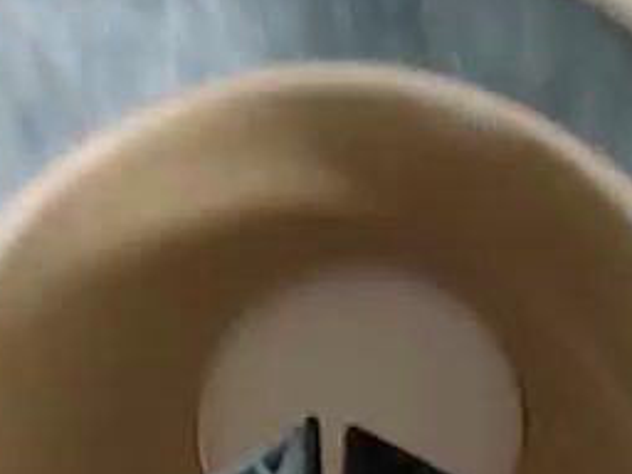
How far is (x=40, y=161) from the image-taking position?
18.4 cm

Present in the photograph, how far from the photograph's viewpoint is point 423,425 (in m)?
0.194

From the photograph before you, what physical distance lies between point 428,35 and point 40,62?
0.059m

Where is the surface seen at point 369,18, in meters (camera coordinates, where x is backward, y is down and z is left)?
(-0.171, -0.033, -0.008)

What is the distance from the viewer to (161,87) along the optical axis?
0.585 feet

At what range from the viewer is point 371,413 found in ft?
0.636

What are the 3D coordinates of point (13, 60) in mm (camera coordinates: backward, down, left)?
(-179, -26, 45)

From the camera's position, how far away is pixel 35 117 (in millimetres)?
182

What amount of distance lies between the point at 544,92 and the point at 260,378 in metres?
0.068

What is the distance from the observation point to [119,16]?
0.175 metres

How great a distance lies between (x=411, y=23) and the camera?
17.1cm

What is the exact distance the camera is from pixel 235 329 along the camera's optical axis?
189 mm

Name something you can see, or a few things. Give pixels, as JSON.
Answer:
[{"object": "upright paper cup", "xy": [65, 304]}]
